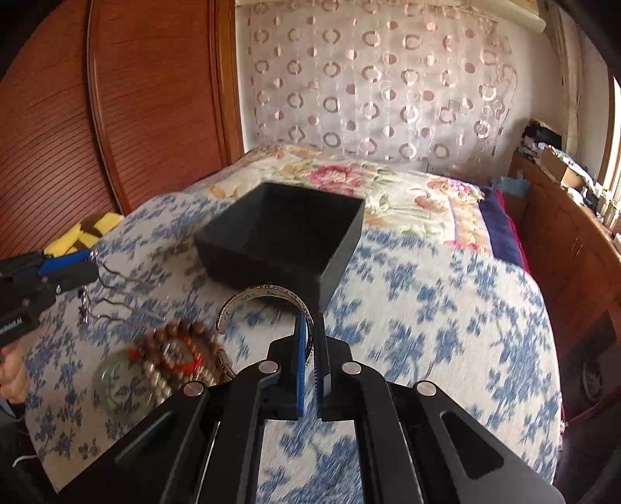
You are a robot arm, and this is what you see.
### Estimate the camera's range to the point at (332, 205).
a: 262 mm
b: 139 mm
a: 262 mm

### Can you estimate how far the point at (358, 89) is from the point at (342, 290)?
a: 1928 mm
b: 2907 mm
a: 1928 mm

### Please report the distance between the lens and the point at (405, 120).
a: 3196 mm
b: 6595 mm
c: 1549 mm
c: 1549 mm

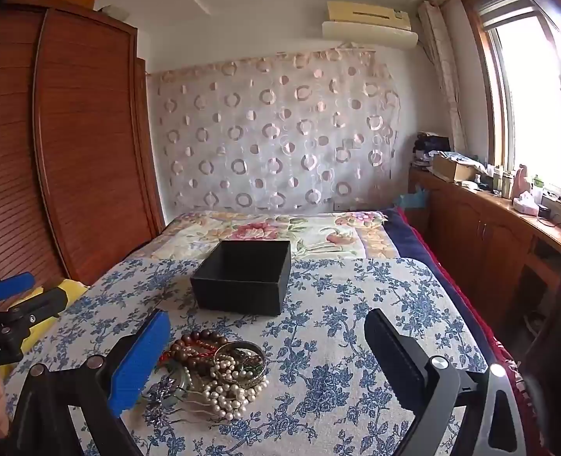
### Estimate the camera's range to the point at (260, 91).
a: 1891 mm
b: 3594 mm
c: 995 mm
a: 1891 mm

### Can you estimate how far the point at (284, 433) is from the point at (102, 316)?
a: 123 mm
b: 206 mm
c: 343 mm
c: 343 mm

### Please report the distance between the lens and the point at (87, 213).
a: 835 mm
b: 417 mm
a: 835 mm

